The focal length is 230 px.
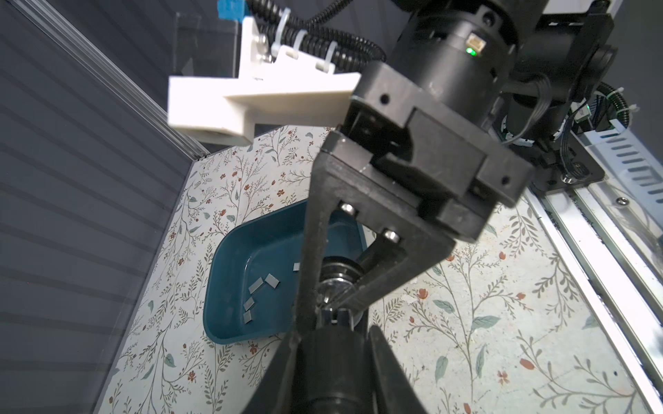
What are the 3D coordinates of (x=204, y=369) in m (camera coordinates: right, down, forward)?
(-0.194, 0.232, 0.356)

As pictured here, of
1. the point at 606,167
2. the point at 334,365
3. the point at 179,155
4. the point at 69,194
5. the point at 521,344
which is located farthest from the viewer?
the point at 179,155

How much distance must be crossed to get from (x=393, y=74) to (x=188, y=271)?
536 mm

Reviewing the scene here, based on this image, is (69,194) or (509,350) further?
(69,194)

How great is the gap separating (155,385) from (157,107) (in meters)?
0.61

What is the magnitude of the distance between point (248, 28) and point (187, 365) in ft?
1.49

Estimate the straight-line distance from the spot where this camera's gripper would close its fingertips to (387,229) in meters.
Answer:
0.05

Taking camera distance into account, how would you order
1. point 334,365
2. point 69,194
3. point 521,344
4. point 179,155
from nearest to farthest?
point 334,365, point 521,344, point 69,194, point 179,155

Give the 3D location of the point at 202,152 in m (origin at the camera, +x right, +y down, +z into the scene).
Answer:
(-0.416, -0.163, 0.750)

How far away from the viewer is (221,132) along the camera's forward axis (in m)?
0.11

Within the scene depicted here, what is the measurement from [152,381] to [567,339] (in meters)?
0.56

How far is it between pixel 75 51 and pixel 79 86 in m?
0.07

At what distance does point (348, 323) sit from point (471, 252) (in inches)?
10.31

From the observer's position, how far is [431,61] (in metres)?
0.10

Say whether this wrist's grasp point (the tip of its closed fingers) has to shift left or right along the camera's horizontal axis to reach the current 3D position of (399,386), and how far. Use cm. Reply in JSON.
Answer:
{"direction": "right", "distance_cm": 1.8}

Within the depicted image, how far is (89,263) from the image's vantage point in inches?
18.08

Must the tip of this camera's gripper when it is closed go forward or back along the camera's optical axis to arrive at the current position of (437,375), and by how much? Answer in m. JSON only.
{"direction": "forward", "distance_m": 0.155}

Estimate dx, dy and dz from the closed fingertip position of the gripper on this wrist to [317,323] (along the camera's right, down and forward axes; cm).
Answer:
(-0.5, -0.5, 0.4)

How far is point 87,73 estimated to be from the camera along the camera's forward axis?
1.719 feet

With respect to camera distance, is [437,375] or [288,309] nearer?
[437,375]

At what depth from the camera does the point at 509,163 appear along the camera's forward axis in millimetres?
78

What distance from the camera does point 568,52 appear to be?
0.22 metres

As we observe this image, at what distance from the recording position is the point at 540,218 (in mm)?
285

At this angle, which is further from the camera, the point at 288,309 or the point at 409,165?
the point at 288,309

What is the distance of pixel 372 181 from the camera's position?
98 mm

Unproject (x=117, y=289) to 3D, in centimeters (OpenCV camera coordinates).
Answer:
(-45.4, 16.3, 49.1)

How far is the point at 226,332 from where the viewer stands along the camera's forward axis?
0.33 metres
